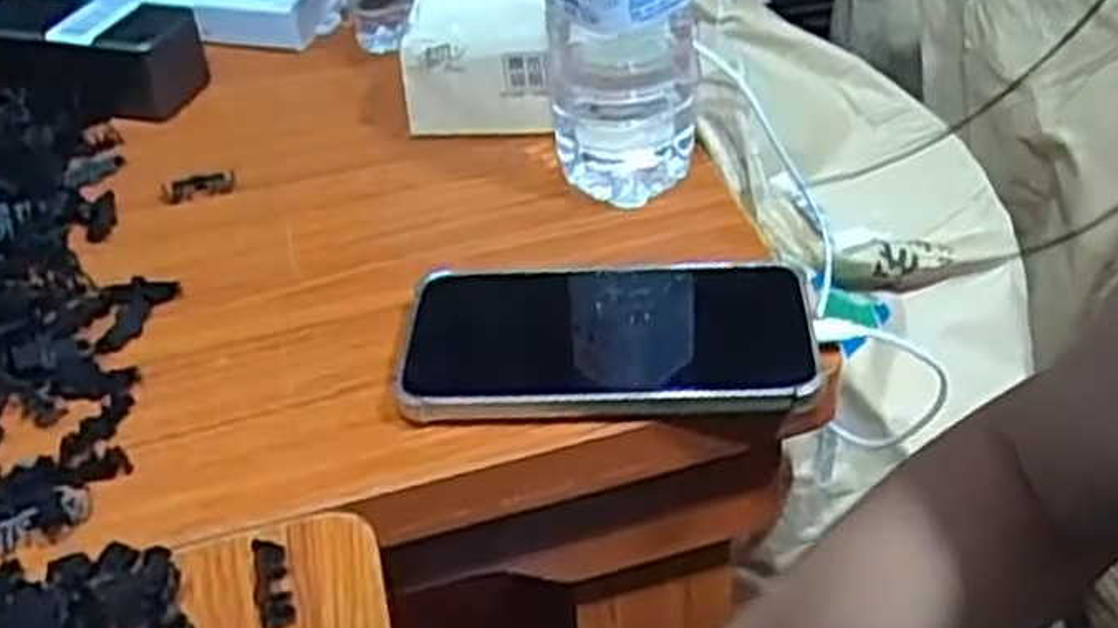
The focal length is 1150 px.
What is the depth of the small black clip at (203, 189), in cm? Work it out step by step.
Opposite edges: (160, 194), (235, 179)
Physical size: about 3.9 cm
Size in the image = sqrt((235 - 160)^2 + (194 - 179)^2) = 76 px
Depth = focal length * physical size / size in the image = 1150 * 3.9 / 76 = 59.0 cm
